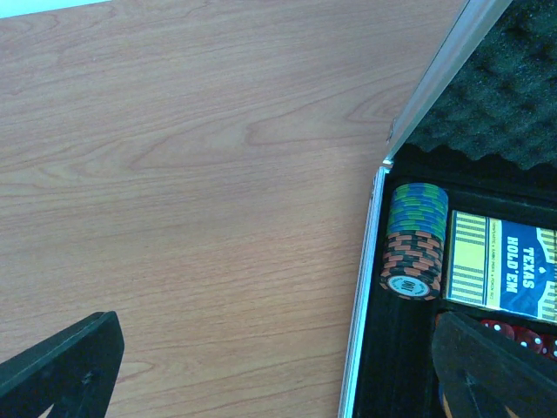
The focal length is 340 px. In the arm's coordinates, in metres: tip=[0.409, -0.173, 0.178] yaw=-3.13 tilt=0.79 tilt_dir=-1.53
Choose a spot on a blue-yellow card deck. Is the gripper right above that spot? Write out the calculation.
Blue-yellow card deck: pixel (501, 260)
Spot straight below the gripper: (283, 336)
Error right in the image ≈ 0.152 m
Error up in the image ≈ 0.049 m
Image right, in the arm's axes = (cos(yaw), sin(yaw)) = (cos(-3.13), sin(-3.13)) = (-1.000, -0.012)
Image up, in the arm's axes = (-sin(yaw), cos(yaw)) = (0.012, -1.000)
Move = error right * image right + error up * image up = 0.152 * (-1.000, -0.012) + 0.049 * (0.012, -1.000) = (-0.151, -0.051) m
Goal = tip + move = (0.409, -0.173) + (-0.151, -0.051) = (0.258, -0.224) m
Length of the move = sqrt((-0.151)^2 + (-0.051)^2) = 0.159 m
Lined up (within 0.02 m)? 0.159 >= 0.02, so no
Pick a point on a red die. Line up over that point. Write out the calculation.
Red die: pixel (525, 337)
Spot straight below the gripper: (283, 336)
Error right in the image ≈ 0.160 m
Error up in the image ≈ 0.000 m
Image right, in the arm's axes = (cos(yaw), sin(yaw)) = (cos(-3.13), sin(-3.13)) = (-1.000, -0.012)
Image up, in the arm's axes = (-sin(yaw), cos(yaw)) = (0.012, -1.000)
Move = error right * image right + error up * image up = 0.160 * (-1.000, -0.012) + 0.000 * (0.012, -1.000) = (-0.160, -0.002) m
Goal = tip + move = (0.409, -0.173) + (-0.160, -0.002) = (0.249, -0.175) m
Length of the move = sqrt((-0.160)^2 + (-0.002)^2) = 0.160 m
Already lined up (within 0.02 m)? 0.160 >= 0.02, so no
